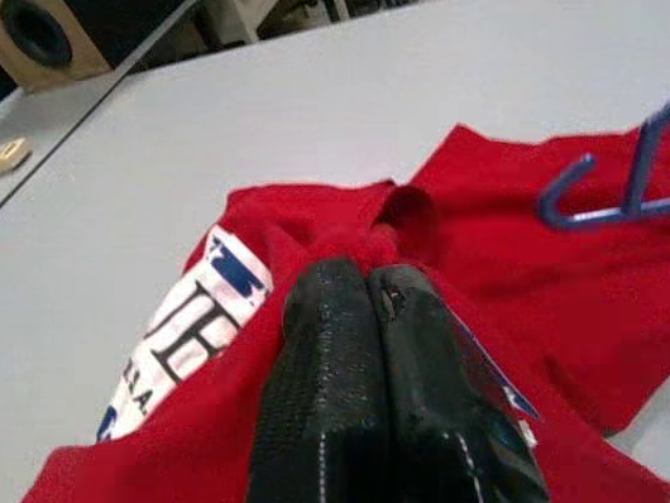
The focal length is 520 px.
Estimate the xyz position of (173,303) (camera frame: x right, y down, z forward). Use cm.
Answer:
(-6.7, 2.2, 20.7)

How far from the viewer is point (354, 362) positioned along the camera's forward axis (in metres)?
0.063

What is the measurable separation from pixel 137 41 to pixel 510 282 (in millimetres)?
778

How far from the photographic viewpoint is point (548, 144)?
1.027 ft

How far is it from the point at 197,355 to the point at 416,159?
24.1 centimetres

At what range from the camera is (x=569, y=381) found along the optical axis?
21.2 cm

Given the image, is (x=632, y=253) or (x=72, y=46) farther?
(x=72, y=46)

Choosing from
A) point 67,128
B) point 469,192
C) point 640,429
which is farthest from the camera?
point 67,128

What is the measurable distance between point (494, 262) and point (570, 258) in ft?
0.114

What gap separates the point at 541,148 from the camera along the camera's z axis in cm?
31.2

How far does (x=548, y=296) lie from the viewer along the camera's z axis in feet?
0.790

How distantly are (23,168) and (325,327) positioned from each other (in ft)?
2.339

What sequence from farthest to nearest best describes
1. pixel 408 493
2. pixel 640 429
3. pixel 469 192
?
pixel 469 192
pixel 640 429
pixel 408 493

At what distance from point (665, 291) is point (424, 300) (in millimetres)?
201

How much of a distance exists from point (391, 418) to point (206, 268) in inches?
6.60

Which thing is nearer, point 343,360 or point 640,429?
point 343,360

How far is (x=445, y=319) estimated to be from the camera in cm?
7.2

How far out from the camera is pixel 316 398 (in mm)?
59

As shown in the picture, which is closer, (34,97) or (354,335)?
(354,335)

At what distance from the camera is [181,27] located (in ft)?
2.910

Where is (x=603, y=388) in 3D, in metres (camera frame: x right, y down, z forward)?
(0.110, 0.056, 0.211)

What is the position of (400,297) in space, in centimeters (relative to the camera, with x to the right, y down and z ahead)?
(0.9, 0.7, 7.6)

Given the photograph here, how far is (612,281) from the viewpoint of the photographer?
23.5cm
